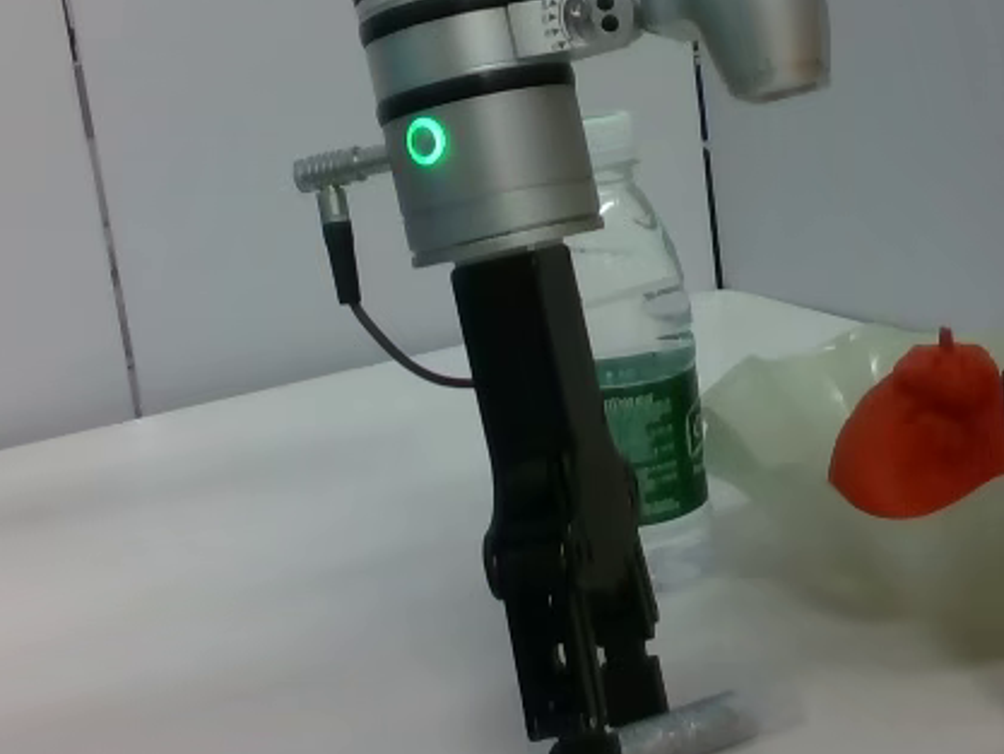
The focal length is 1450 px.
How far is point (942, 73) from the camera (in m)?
0.808
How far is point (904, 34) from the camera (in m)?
0.831
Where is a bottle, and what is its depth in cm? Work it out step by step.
Location: (636, 302)
Endpoints: (598, 119), (693, 579)
Size in pixels = √((693 - 598)² + (579 - 119)²) = 470 px
Physical size ≈ 17.8 cm
Depth = focal length · physical size / size in pixels = 1450 · 17.8 / 470 = 54.9 cm
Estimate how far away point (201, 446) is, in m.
0.803
